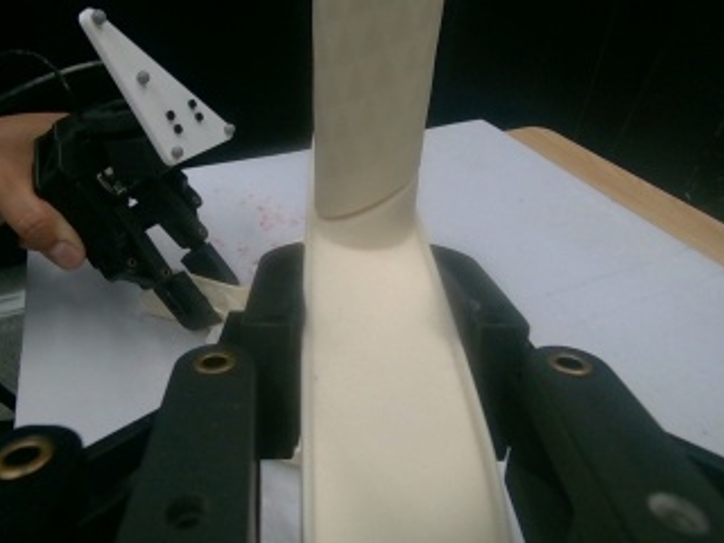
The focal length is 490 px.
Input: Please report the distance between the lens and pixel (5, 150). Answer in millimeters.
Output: 245 millimeters
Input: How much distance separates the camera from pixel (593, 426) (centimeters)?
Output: 6.0 centimeters
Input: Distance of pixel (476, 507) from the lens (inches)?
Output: 2.6 inches
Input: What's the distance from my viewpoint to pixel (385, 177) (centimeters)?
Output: 10.1 centimeters
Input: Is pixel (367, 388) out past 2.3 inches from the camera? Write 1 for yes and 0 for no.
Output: 1
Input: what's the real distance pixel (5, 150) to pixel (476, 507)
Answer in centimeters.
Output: 28.7 centimeters
